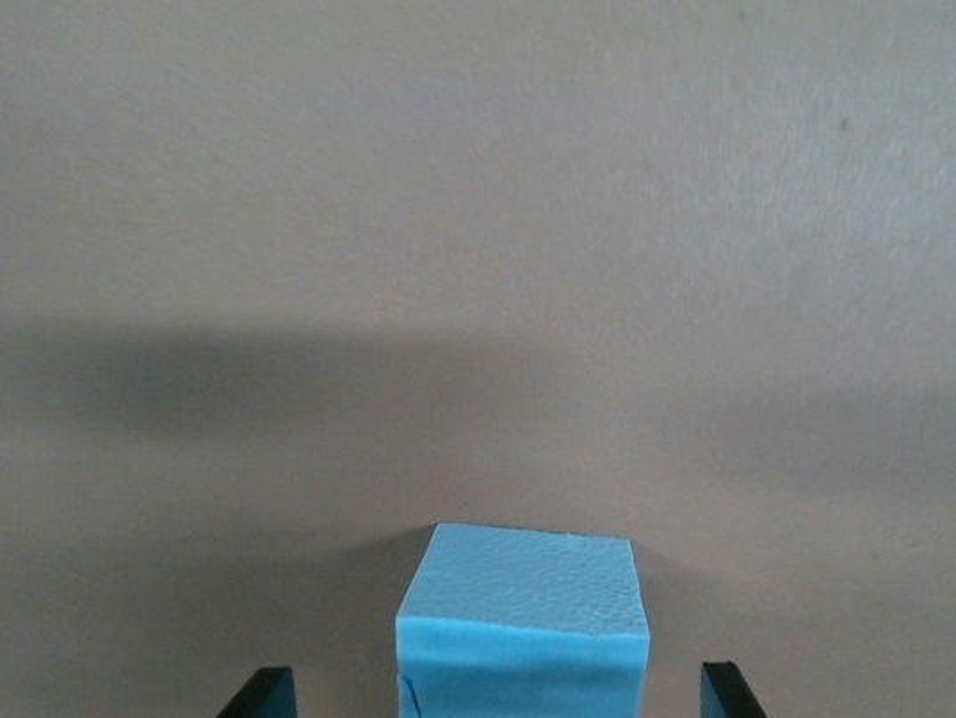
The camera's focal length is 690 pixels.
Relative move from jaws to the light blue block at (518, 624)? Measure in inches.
right: 0.2 inches; up: 0.8 inches; back: 0.5 inches
